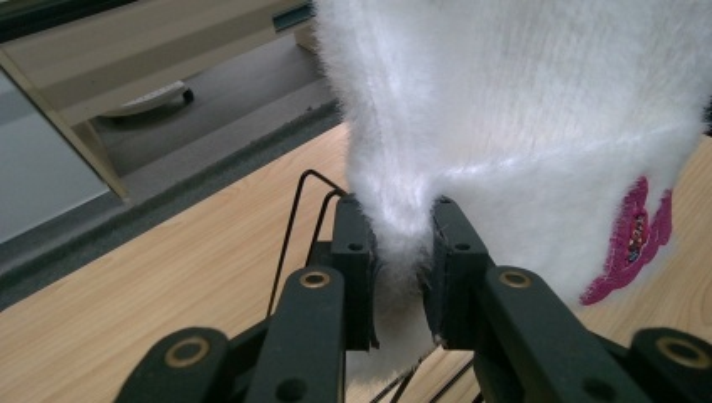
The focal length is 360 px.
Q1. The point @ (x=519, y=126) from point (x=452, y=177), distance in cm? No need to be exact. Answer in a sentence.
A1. The vector from the point @ (x=519, y=126) to point (x=452, y=177) has a length of 3 cm.

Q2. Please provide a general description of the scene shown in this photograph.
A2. A black gripper is pinching a fuzzy white knitted item that bears a magenta decoration. Beneath it is a light wood-grain surface with some thin black wire visible near the gripper. In the background there are a grey floor and parts of office-style furniture.

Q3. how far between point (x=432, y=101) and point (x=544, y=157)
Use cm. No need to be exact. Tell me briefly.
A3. Point (x=432, y=101) and point (x=544, y=157) sit about 5 cm from each other.

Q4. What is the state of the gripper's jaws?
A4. Closed on the fabric

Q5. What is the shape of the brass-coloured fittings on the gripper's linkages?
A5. The fittings are round and ring-shaped.

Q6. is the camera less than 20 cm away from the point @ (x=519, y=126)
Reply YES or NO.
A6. YES

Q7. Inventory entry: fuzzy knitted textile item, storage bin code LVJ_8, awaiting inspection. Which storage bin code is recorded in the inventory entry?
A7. The recorded storage bin code is LVJ_8.

